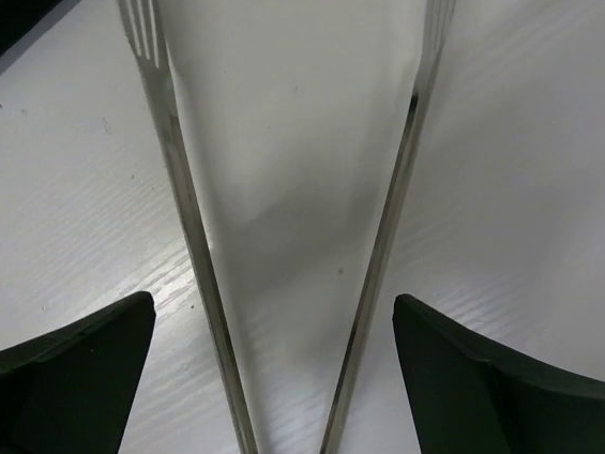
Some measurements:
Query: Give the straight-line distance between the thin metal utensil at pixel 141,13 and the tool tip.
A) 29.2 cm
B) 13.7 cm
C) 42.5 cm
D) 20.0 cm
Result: B
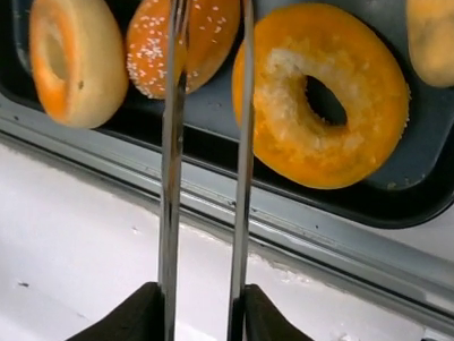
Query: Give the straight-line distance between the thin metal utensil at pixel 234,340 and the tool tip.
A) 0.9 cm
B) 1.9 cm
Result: B
